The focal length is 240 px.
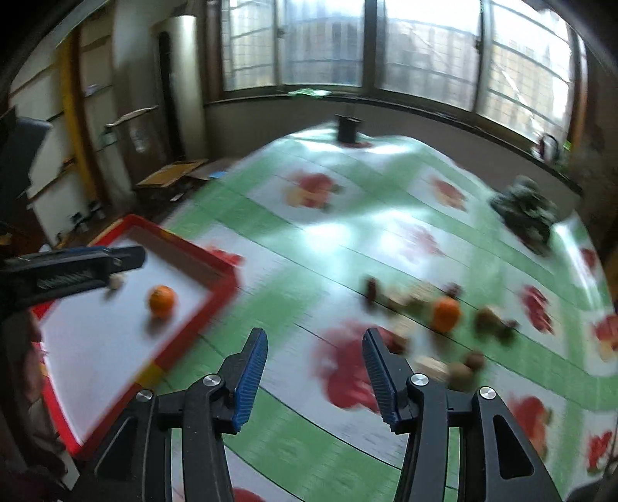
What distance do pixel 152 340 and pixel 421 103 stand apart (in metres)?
1.51

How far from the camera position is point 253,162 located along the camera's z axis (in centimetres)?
40.4

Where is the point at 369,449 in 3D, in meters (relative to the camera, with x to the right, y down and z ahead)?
(0.045, 0.134, 0.142)

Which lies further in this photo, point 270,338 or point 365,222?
point 365,222

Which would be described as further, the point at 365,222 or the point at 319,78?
the point at 319,78

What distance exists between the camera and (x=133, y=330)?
198 millimetres

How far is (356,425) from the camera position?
0.517ft

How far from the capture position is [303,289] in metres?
0.26

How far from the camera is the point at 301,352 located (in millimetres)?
205

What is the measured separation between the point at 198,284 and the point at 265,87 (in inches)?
69.53

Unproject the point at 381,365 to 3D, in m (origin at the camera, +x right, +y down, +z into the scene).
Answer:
(0.028, 0.036, 0.087)

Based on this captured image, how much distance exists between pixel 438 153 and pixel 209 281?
578 mm

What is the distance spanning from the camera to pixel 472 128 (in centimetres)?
81.8

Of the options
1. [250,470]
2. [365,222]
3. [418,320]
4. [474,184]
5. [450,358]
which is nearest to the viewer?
[250,470]

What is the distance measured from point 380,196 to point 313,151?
0.16 meters

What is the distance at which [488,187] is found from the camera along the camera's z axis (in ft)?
1.48

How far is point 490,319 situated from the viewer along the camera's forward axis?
0.675ft

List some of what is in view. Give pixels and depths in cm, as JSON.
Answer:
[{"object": "red tray", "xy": [216, 267], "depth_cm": 25.6}, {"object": "green-and-white fruit-print cloth", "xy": [294, 247], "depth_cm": 30.4}]
